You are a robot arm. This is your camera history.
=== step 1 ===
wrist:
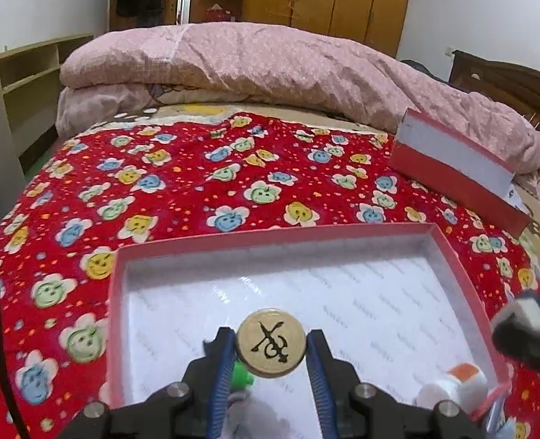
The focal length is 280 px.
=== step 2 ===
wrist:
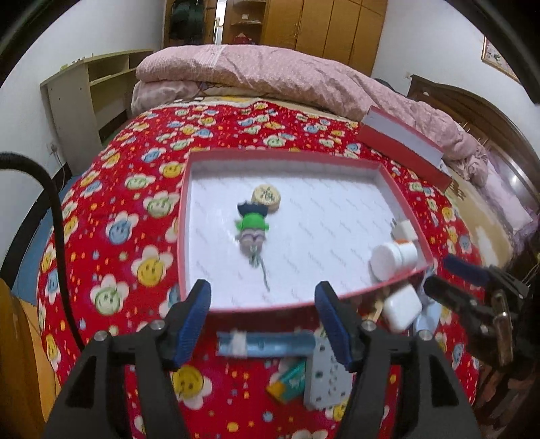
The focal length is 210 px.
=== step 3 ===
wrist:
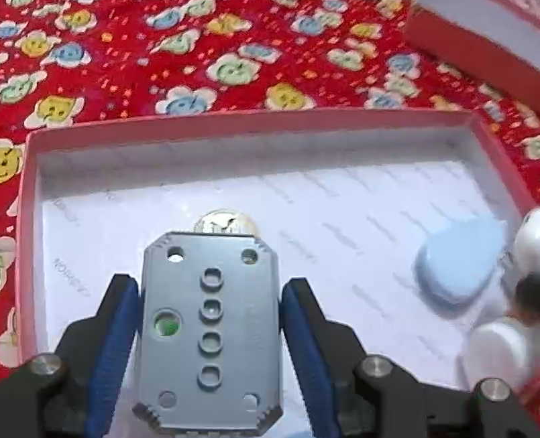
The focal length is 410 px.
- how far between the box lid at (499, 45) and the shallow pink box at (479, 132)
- 0.196 m.
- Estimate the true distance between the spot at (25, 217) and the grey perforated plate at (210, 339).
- 0.092 m.
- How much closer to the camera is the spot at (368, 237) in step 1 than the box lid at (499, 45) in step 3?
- 0.137 m.
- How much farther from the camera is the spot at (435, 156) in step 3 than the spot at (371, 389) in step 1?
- 0.197 m.
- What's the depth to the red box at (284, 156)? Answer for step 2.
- 0.245 m.
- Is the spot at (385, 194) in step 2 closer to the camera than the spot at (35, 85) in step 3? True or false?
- False.
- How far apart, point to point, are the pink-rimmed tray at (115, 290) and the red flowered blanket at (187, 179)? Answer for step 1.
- 0.185 m.
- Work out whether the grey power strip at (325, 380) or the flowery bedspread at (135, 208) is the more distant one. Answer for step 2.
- The flowery bedspread.
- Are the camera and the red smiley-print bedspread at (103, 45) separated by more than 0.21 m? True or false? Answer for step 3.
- True.
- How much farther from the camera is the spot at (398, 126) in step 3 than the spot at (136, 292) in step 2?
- 0.088 m.
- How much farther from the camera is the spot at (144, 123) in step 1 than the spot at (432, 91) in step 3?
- 0.094 m.
